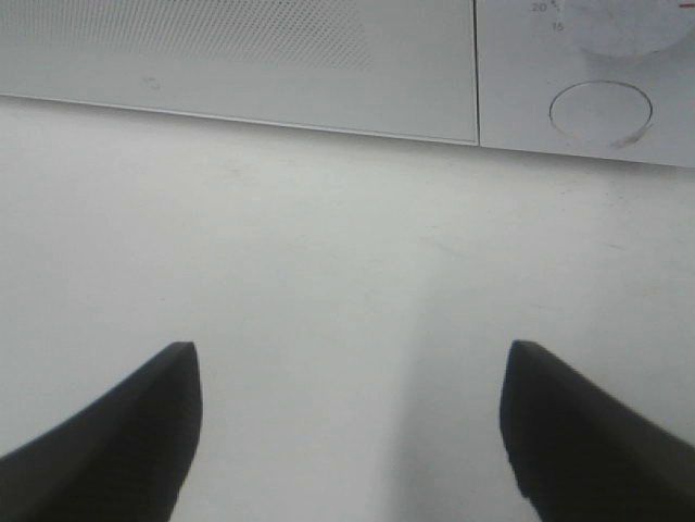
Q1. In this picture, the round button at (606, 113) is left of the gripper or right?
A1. The answer is right.

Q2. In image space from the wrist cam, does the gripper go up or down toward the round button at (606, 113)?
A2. Up, in the camera frame.

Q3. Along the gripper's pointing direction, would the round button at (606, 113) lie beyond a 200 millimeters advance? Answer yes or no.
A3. no

